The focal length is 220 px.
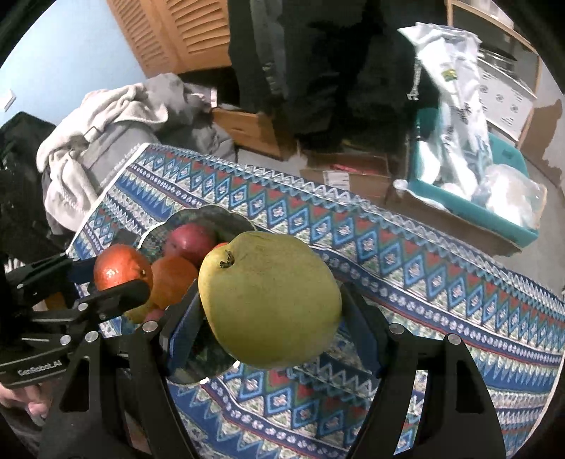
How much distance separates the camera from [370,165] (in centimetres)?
59.4

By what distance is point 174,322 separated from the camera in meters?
0.075

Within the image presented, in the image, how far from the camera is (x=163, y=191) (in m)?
0.393

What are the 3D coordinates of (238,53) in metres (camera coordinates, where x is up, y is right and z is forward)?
(0.441, -0.089, 0.415)

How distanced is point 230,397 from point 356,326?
0.650ft

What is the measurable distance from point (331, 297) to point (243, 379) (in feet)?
0.591

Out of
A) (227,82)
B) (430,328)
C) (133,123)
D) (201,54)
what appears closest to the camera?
(430,328)

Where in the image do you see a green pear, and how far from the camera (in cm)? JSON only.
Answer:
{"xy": [268, 300], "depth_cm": 8.2}

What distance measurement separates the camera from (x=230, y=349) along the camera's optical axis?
8.8 cm

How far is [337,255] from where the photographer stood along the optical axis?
0.240 m

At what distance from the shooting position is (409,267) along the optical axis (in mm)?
225

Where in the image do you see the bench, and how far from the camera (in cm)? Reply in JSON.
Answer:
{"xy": [441, 282], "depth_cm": 20.7}

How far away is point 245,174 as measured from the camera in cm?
35.3

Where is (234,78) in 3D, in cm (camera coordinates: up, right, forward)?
(64.0, -16.6, 75.8)

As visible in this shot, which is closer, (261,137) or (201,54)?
(201,54)

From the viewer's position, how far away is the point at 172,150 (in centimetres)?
43.4

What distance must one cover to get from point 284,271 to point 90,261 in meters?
0.161

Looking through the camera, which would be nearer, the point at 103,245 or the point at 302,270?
the point at 302,270

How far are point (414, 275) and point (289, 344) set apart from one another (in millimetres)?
216
